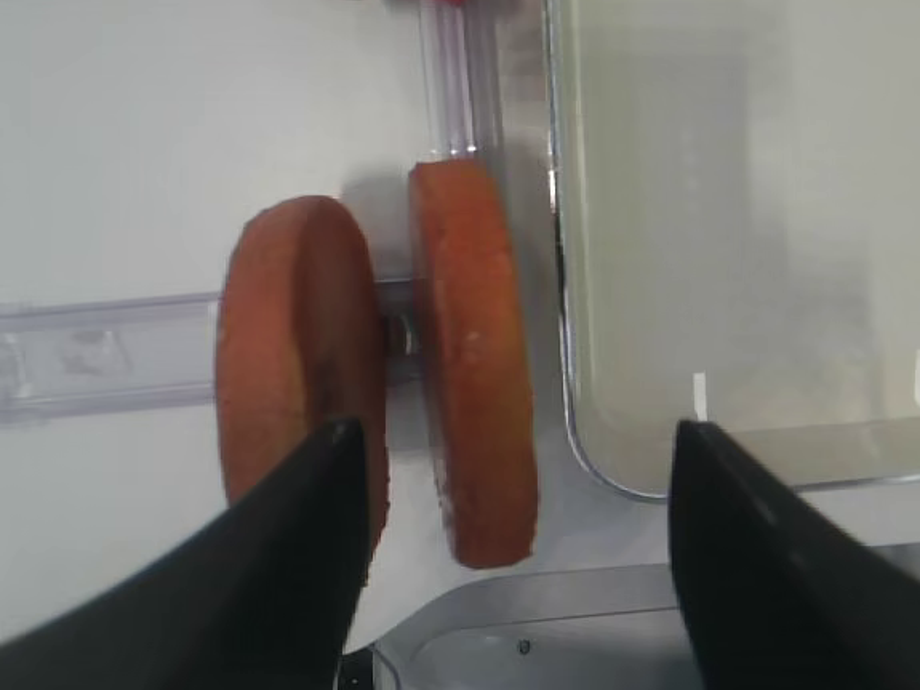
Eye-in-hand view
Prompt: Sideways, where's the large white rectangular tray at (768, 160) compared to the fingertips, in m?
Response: Probably 0.078 m to the right.

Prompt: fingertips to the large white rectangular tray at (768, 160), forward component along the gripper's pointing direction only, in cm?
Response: 13.2 cm ahead.

